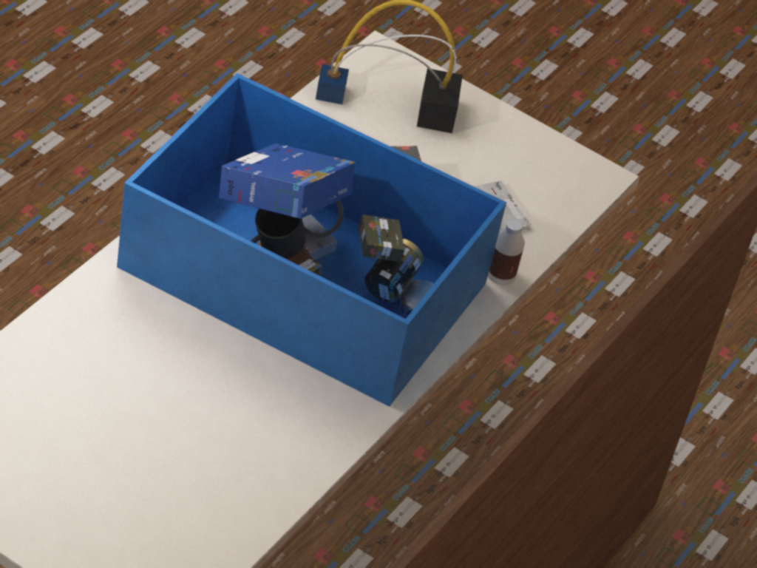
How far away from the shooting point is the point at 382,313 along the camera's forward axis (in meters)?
4.09

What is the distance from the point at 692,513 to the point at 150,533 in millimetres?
1783

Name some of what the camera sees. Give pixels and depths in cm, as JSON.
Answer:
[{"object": "box", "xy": [381, 238], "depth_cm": 432.8}]

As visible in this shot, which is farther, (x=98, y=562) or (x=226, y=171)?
(x=226, y=171)

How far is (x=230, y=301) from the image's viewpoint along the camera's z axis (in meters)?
4.27

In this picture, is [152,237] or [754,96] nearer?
[152,237]

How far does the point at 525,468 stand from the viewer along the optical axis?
13.286 feet

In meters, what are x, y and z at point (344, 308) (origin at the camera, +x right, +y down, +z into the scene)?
(-0.061, 0.043, 4.126)

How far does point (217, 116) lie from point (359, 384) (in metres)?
0.63

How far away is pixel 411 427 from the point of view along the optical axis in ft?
17.64

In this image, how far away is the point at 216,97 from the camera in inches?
174.37

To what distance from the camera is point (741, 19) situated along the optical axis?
6.70 metres

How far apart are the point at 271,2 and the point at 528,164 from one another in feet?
6.10

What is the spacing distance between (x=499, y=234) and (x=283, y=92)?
1838 mm

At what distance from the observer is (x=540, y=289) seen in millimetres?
5772

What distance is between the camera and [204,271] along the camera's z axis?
4257mm

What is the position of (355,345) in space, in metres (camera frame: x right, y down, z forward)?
(-0.041, 0.112, 4.170)

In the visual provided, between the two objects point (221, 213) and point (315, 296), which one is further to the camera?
point (221, 213)
